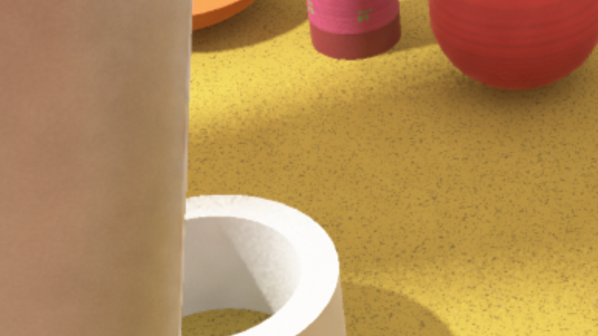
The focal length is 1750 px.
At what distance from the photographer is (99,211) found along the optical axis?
336 millimetres

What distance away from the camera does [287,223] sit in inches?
26.88

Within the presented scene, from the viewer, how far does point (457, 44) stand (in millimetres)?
801

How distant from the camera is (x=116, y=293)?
13.89 inches

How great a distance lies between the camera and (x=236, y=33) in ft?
2.95
